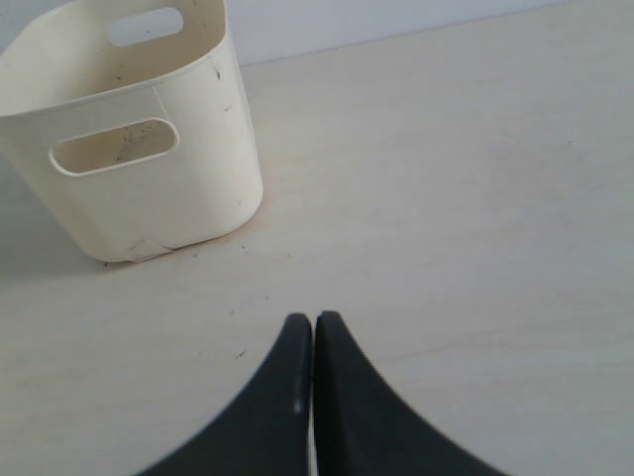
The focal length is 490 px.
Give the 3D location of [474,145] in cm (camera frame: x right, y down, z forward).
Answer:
(13.4, -6.1, 41.4)

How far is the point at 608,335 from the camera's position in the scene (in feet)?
0.867

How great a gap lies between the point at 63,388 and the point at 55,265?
0.422 ft

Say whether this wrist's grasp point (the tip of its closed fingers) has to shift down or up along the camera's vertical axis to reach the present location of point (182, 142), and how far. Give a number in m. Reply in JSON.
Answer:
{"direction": "up", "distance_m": 0.080}

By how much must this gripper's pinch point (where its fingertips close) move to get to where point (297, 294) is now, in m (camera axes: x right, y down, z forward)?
(-0.012, 0.020, 0.209)

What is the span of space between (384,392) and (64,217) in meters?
0.324

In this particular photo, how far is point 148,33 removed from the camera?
22.17 inches

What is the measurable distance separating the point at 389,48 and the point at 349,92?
0.108m

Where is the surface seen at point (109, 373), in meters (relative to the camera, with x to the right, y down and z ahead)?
(-0.130, 0.098, 0.311)

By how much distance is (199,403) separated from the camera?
0.283m

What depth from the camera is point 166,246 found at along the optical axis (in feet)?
1.245

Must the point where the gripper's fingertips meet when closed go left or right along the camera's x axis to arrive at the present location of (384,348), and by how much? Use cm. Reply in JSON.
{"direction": "right", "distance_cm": 4.1}

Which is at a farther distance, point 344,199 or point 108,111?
point 344,199

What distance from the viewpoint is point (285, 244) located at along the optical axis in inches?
14.48

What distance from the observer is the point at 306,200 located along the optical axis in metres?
0.402

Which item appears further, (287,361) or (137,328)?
(137,328)

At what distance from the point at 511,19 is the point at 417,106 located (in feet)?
0.685

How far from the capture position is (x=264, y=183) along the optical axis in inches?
17.01

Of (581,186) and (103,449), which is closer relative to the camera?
(103,449)

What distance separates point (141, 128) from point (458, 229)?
1.176 ft

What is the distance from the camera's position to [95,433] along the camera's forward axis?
0.923 feet

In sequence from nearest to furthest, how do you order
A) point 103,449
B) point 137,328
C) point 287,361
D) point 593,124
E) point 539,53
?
point 287,361, point 103,449, point 137,328, point 593,124, point 539,53

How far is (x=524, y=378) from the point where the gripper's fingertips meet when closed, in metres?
0.181

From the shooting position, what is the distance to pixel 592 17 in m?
0.545

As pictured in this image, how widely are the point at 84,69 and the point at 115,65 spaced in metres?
0.028

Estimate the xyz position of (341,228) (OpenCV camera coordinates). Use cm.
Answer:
(1.9, 0.8, 36.9)

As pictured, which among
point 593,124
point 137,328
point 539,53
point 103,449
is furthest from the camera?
point 539,53
